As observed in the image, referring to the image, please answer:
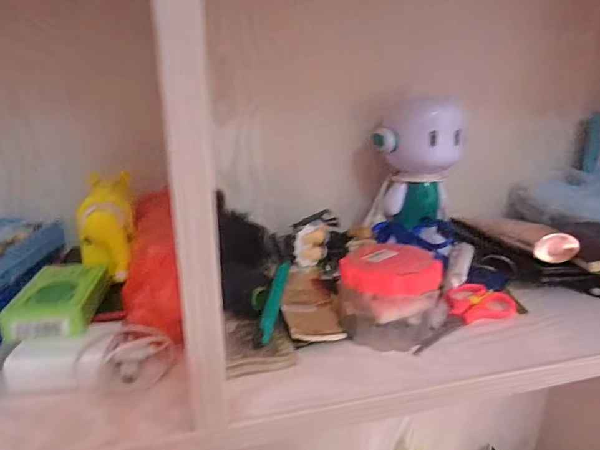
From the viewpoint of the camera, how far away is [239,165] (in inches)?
23.16

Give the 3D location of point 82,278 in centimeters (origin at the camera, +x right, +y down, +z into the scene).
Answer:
(-15.9, 3.9, 30.5)

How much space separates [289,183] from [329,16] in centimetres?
23.1

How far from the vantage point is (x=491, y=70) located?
540 mm

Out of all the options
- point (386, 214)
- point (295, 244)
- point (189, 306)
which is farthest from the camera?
point (386, 214)

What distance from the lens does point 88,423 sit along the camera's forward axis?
0.791 feet

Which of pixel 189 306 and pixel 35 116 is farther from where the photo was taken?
pixel 35 116

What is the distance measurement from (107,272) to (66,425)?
0.112 metres

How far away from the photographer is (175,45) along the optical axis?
0.570 ft

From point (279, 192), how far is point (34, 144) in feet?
0.959

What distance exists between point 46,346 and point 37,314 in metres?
0.024

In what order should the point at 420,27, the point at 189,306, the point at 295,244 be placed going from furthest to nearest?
1. the point at 420,27
2. the point at 295,244
3. the point at 189,306

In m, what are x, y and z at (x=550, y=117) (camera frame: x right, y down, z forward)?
(0.326, -0.140, 0.543)

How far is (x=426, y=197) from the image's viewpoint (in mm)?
452

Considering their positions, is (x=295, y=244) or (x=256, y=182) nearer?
(x=295, y=244)

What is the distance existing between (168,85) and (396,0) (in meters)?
0.464

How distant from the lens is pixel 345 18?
55.9 cm

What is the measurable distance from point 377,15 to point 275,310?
427 mm

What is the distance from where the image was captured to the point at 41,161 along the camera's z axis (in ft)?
1.346

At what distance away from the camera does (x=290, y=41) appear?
577 mm

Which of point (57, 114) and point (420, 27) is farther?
point (420, 27)

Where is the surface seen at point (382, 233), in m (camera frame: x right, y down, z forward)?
(0.091, 0.009, 0.464)

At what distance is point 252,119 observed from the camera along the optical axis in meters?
0.588
